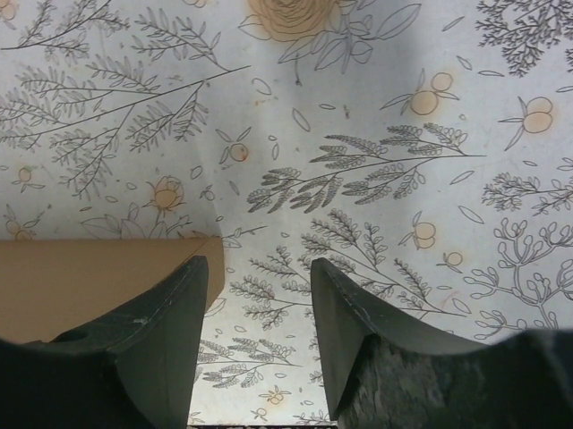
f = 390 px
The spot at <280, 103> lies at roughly 18.6 cm from the camera.
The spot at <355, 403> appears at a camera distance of 8.1 cm.
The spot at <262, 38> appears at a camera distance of 18.0 cm.
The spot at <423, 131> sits 18.1 cm from the camera.
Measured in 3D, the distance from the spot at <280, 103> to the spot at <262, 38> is 3.0 cm.
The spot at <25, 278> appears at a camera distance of 17.2 cm.
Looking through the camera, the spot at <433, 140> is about 18.1 cm away.
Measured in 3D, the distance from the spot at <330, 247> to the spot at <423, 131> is 7.1 cm.
